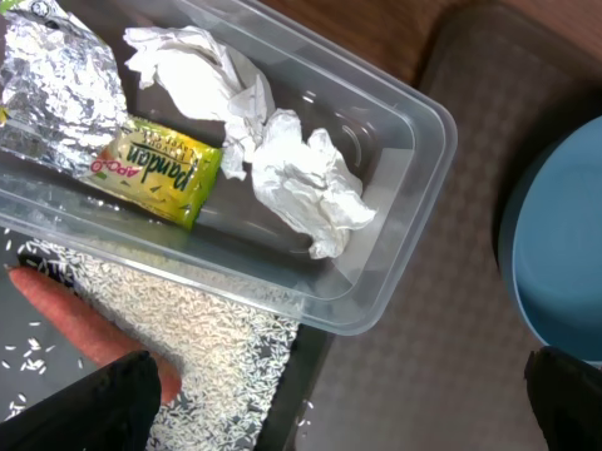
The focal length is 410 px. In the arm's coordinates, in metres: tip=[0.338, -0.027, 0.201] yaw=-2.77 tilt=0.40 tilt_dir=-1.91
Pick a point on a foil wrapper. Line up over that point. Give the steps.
Foil wrapper: at (63, 114)
Where the gripper would land: (263, 229)
Gap right in the picture ≈ -0.117 m
Gap up in the picture ≈ 0.075 m
Picture right, in the arm's axes = (cos(yaw), sin(yaw)) = (cos(-2.77), sin(-2.77)) = (-0.932, -0.363)
Picture up, in the arm's axes = (-sin(yaw), cos(yaw)) = (0.363, -0.932)
Move = gap right · picture right + gap up · picture up = -0.117 · (-0.932, -0.363) + 0.075 · (0.363, -0.932) = (0.136, -0.027) m
Target = tip + move = (0.338, -0.027) + (0.136, -0.027) = (0.474, -0.054) m
Distance to move = √(0.136² + (-0.027)²) = 0.139 m
Lined up to begin with (within 0.02 m)? 0.139 ≥ 0.02, so no
